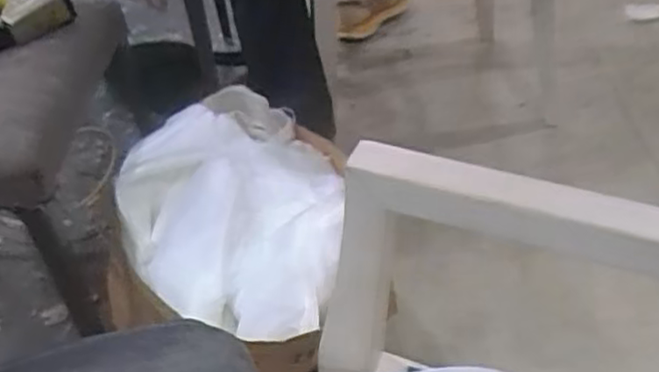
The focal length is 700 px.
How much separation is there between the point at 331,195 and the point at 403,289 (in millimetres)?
305

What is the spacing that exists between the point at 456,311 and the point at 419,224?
0.163 meters

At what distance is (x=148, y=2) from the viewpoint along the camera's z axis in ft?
5.450

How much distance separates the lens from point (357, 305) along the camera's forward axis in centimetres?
52.6

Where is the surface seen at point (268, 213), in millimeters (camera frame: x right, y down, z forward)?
(-92, 41, 1049)

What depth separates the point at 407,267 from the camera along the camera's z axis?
122.9cm

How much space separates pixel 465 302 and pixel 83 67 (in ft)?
2.364

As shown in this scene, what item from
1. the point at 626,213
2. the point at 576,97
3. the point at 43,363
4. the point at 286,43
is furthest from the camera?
the point at 576,97

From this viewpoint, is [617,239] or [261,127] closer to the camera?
[617,239]

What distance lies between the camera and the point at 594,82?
4.965ft

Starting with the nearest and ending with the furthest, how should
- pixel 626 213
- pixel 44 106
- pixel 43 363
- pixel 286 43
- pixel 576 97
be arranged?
1. pixel 626 213
2. pixel 43 363
3. pixel 44 106
4. pixel 286 43
5. pixel 576 97

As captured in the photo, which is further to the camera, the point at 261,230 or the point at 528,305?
the point at 528,305

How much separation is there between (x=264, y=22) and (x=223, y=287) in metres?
0.515

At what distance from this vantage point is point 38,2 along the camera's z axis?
0.995 m

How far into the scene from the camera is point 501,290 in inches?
46.61

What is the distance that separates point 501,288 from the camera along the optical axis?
1.184 meters

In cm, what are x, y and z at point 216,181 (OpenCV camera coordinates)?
(-16.5, -0.7, 102.5)

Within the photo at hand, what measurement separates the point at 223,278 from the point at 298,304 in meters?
0.115

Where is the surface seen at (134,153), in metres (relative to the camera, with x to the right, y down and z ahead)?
(-0.292, -0.049, 1.046)

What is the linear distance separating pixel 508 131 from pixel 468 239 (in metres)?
0.410

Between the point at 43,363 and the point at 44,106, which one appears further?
the point at 44,106

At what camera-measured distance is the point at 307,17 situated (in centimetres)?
113.9

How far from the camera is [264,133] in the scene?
113.5 cm
